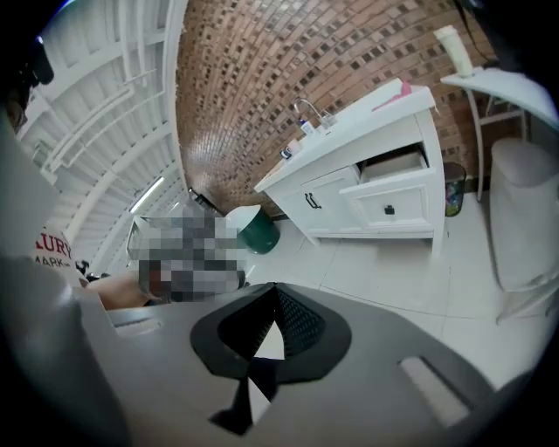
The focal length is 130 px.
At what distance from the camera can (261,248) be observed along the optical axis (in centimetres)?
182.4

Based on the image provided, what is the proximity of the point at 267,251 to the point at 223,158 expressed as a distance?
1615 mm

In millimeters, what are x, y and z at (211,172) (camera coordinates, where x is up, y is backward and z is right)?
(1004, -2495, -1415)

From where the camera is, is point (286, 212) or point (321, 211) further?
point (286, 212)

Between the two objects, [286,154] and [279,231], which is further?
[279,231]

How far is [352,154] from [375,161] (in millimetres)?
163

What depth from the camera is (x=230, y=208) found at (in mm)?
3536

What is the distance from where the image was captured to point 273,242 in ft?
6.052

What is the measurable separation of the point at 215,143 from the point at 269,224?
4.807 feet

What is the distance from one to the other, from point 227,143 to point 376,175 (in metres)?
1.784

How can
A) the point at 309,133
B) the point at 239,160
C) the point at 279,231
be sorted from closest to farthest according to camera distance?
the point at 309,133, the point at 239,160, the point at 279,231

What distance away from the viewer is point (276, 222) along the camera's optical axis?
240.6 centimetres

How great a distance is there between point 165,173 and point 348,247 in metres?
5.012

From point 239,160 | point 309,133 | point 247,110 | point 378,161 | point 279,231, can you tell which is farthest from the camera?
point 279,231

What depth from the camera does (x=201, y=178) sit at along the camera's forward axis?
10.224 ft

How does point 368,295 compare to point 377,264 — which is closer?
point 368,295

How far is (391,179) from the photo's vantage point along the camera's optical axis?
0.296m

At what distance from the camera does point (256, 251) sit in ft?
6.212

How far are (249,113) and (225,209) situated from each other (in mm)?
3219

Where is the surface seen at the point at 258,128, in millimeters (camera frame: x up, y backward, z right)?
(926, -1167, -216)

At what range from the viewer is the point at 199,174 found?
2949 mm

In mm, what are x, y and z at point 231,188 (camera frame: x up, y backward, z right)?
(652, -2537, -980)

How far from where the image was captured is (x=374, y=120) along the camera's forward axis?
0.975 ft
